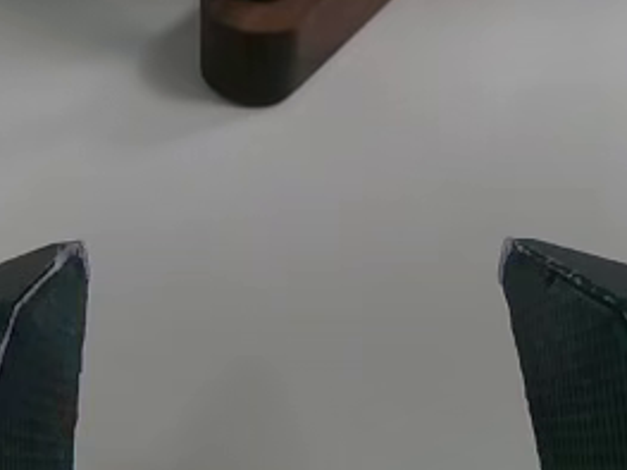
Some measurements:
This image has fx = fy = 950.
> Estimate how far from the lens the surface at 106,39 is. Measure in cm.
20.8 cm.
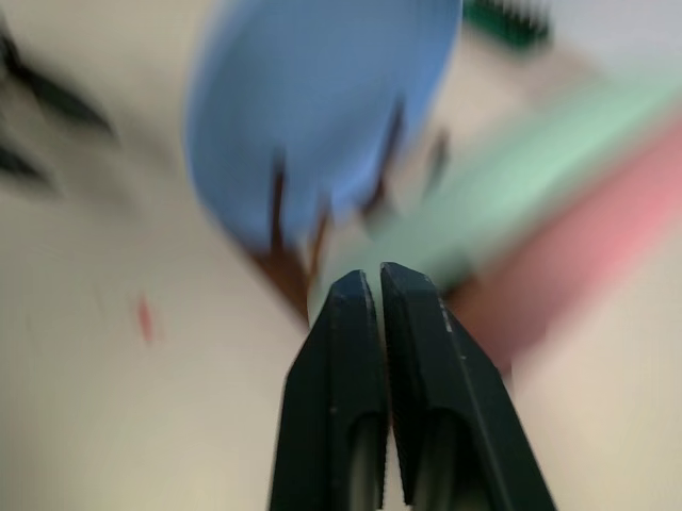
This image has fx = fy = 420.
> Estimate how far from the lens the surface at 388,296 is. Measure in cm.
8.3 cm.
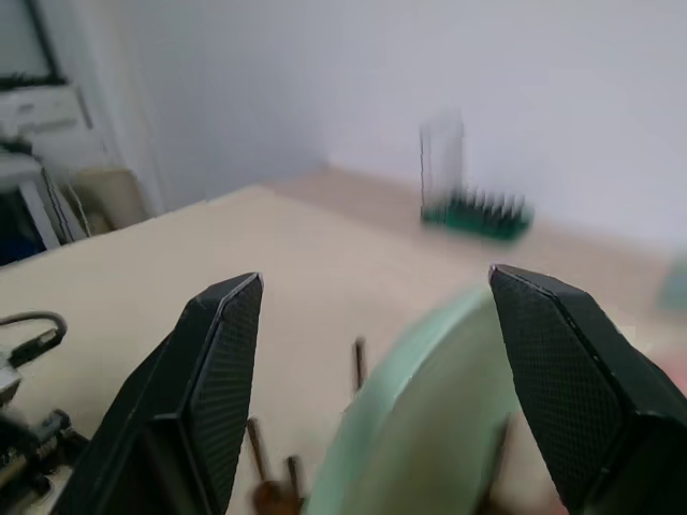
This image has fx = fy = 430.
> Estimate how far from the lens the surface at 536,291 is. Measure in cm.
8.1 cm.
